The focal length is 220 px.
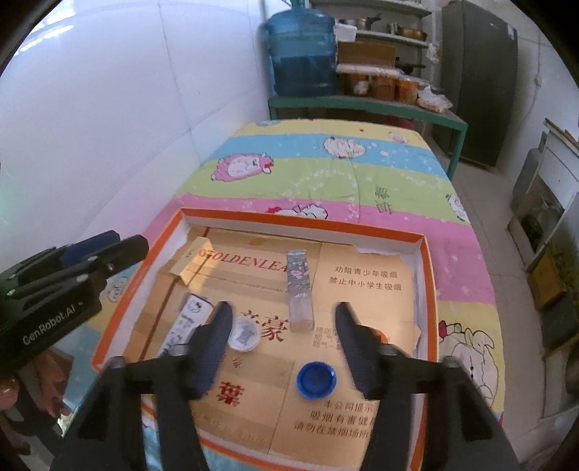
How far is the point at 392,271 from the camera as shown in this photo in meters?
0.21

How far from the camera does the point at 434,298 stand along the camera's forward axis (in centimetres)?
15.8

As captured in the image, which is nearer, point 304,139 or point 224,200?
point 224,200

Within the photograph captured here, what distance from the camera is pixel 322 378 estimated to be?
15.1 centimetres

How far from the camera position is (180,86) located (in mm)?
313

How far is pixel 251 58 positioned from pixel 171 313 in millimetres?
769

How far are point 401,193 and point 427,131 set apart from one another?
2.07 m

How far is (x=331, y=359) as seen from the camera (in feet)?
0.54

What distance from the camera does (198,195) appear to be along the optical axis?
34.5 cm

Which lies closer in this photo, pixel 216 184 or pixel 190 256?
pixel 190 256

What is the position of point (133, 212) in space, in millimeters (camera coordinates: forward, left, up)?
(290, 239, 56)

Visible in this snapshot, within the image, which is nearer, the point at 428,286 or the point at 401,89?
the point at 428,286

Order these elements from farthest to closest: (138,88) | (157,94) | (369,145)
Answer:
(369,145), (157,94), (138,88)

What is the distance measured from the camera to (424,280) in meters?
0.18

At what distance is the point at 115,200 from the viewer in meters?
0.25

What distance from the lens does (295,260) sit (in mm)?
212

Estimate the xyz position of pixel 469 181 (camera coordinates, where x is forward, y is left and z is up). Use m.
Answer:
(1.183, -1.358, 0.493)

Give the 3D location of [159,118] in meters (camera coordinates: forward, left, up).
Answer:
(0.295, 0.219, 0.225)

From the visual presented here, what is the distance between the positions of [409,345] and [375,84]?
2.965ft

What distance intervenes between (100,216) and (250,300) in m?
0.24

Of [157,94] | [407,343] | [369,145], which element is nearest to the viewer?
[407,343]

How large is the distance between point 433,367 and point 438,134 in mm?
2249

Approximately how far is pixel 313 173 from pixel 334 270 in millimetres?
194
